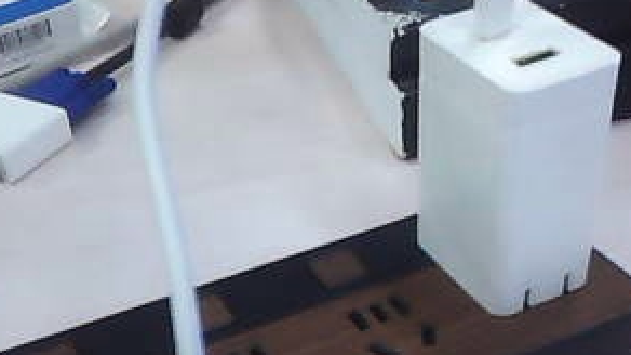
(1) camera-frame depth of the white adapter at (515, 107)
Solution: 0.224 metres
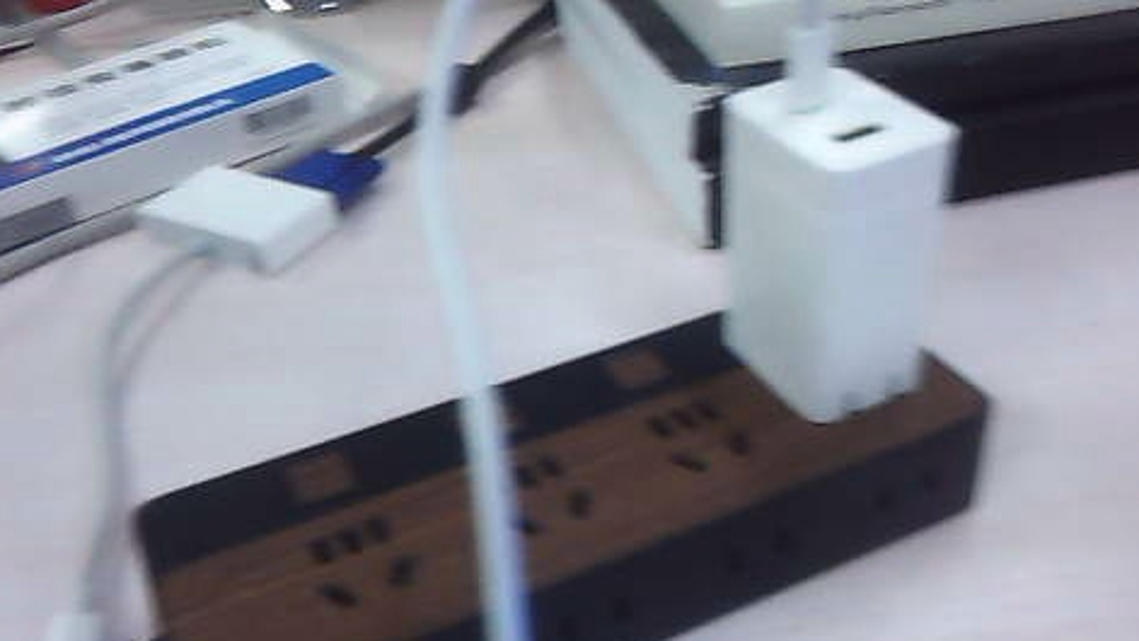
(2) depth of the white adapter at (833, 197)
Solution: 0.225 metres
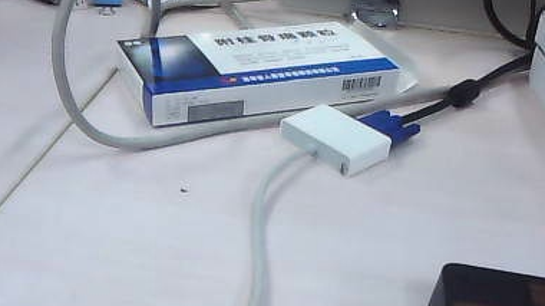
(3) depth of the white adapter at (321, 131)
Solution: 0.407 metres
